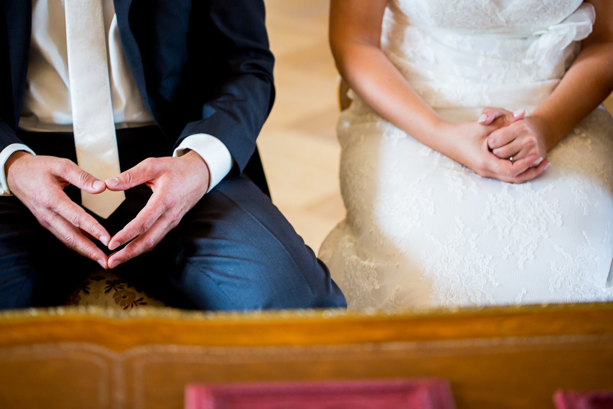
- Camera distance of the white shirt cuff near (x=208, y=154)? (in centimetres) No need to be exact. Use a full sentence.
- Relative to the camera, the white shirt cuff near (x=208, y=154) sits at a depth of 114 centimeters.
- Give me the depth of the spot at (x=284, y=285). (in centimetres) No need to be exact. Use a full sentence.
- The spot at (x=284, y=285) sits 108 centimeters from the camera.
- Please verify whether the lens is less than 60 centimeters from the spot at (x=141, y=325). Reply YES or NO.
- NO.
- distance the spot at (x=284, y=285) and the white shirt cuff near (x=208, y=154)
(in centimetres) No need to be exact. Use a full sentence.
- Measured point to point, the spot at (x=284, y=285) and the white shirt cuff near (x=208, y=154) are 21 centimeters apart.
